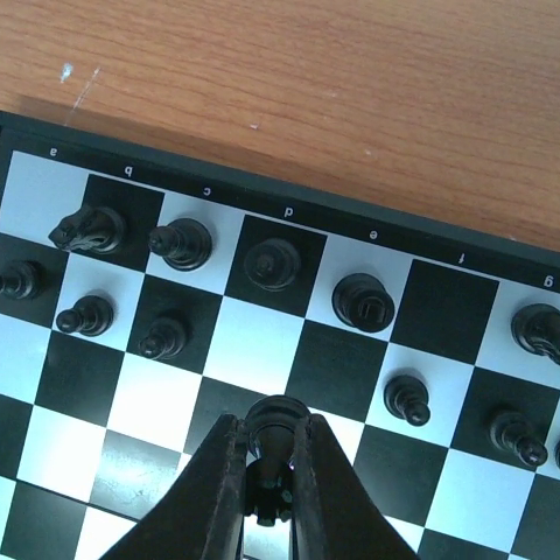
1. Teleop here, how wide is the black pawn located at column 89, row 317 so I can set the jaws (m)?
0.020 m
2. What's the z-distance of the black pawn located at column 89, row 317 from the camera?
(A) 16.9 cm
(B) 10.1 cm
(A)
